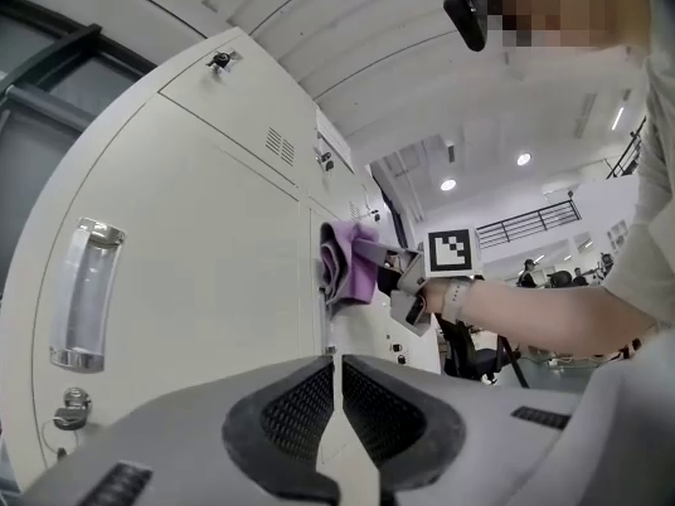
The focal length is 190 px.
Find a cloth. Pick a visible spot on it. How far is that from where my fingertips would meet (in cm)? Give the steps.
Where the fingertips would meet: at (350, 345), depth: about 11.0 cm
Cloth: at (349, 275), depth: about 28.8 cm
Forward = object depth - fingertip depth = 28.8 - 11.0 = 17.8 cm
Right of the fingertips: about 1.1 cm
Down from the fingertips: about -2.7 cm
Distance = sqrt(forward^2 + right^2 + down^2) = sqrt(17.8^2 + 1.1^2 + (-2.7)^2) = 18.0 cm
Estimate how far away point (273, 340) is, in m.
0.210
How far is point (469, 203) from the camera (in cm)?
555.7
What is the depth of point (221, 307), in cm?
16.9
